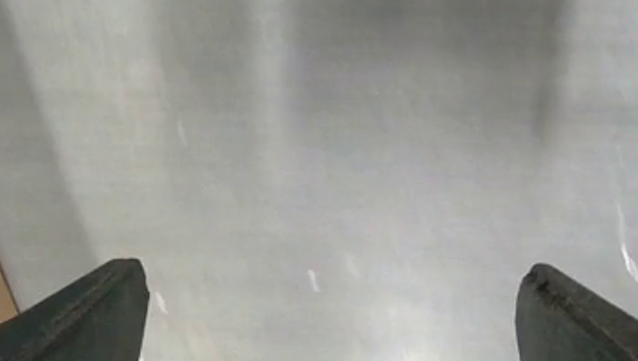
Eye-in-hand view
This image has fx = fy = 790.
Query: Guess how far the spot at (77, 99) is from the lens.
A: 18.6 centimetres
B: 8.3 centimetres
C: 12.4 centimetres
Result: A
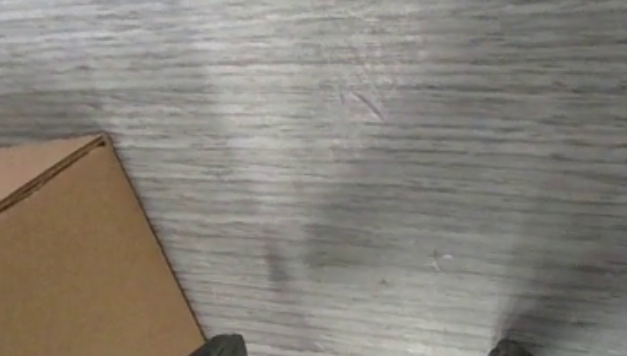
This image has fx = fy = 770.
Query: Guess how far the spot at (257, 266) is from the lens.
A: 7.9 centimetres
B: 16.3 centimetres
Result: B
